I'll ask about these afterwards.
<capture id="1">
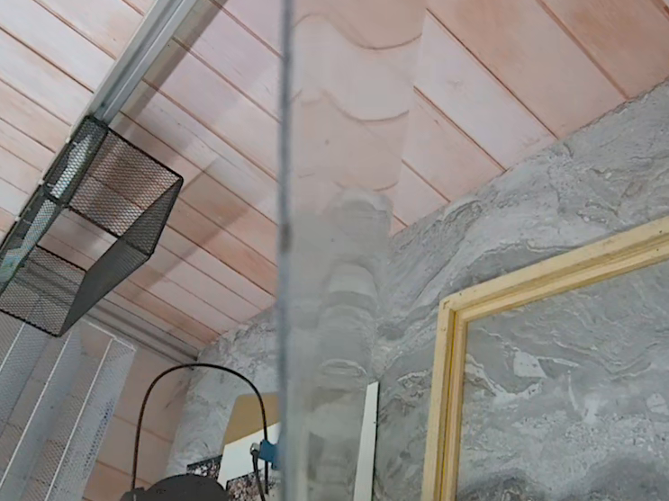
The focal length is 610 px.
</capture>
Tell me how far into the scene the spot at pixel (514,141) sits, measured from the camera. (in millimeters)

630

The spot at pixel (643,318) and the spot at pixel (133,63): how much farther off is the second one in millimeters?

123

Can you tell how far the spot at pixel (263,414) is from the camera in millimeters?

806

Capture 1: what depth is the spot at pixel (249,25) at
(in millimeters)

584

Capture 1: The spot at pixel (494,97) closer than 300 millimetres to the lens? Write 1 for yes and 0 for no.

0

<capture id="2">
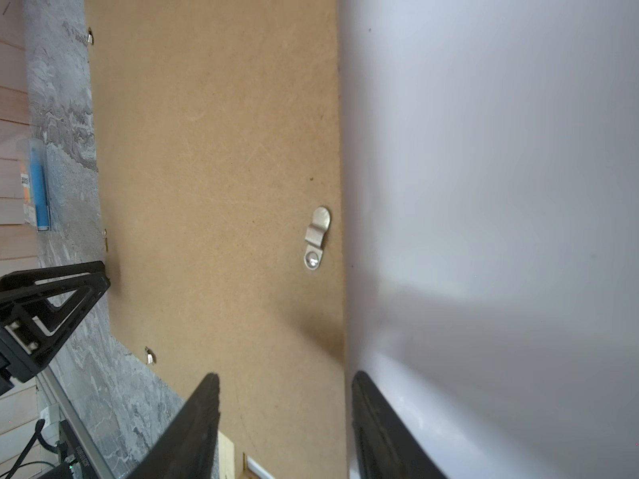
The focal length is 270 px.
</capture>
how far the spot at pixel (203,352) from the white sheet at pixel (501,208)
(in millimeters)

168

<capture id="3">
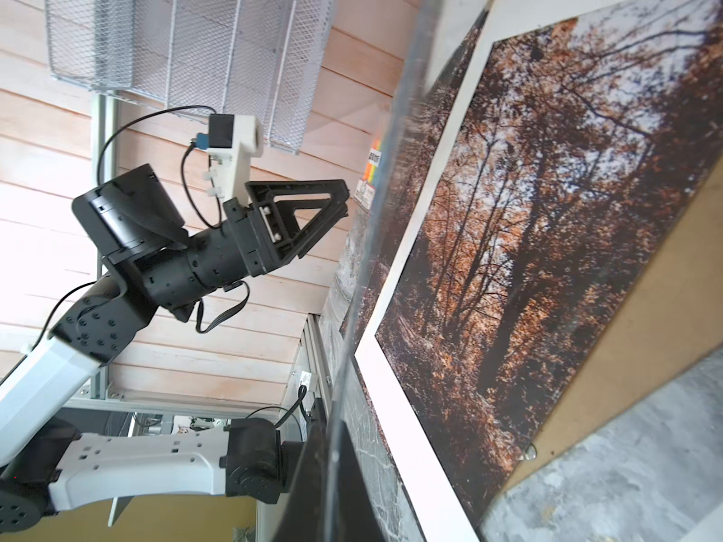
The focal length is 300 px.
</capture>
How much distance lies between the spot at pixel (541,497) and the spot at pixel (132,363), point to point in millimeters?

783

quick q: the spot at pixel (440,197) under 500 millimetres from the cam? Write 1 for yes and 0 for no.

1

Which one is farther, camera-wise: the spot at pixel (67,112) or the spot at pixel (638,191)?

spot at pixel (67,112)

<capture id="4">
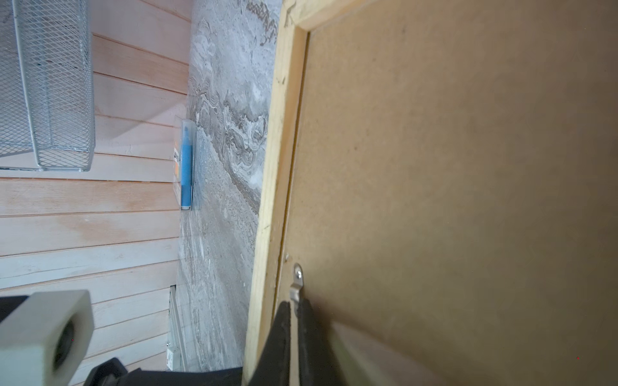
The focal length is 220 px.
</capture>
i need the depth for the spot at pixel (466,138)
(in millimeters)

51

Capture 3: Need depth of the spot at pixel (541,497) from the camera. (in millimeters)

185

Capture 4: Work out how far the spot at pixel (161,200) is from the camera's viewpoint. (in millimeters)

494

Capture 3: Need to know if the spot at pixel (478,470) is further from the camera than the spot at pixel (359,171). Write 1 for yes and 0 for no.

0

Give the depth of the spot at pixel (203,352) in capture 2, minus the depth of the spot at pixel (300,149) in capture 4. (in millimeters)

57

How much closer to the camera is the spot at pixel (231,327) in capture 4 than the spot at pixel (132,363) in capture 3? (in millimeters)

439

